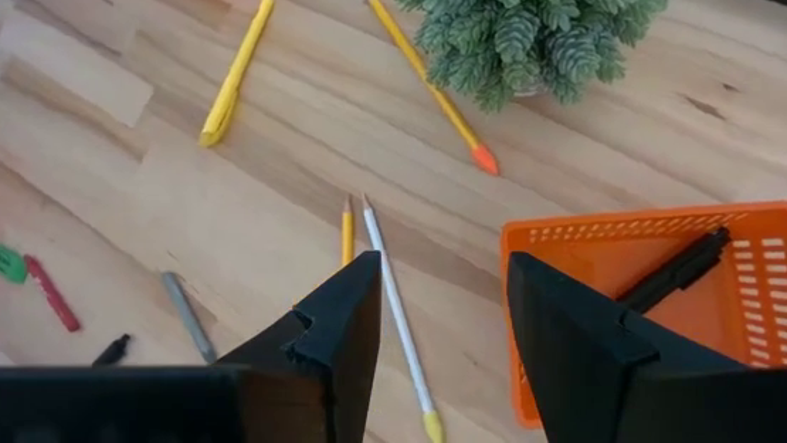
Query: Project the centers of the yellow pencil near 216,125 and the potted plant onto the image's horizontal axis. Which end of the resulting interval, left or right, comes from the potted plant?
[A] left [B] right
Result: B
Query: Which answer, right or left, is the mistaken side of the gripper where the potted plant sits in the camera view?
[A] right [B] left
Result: B
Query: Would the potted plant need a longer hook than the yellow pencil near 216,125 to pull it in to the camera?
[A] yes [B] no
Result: B
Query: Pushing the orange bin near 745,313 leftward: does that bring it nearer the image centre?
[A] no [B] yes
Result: B
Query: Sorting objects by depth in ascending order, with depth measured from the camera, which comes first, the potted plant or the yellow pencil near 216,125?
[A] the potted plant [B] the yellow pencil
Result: A
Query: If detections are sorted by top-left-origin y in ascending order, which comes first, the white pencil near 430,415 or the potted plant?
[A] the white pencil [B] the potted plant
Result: B
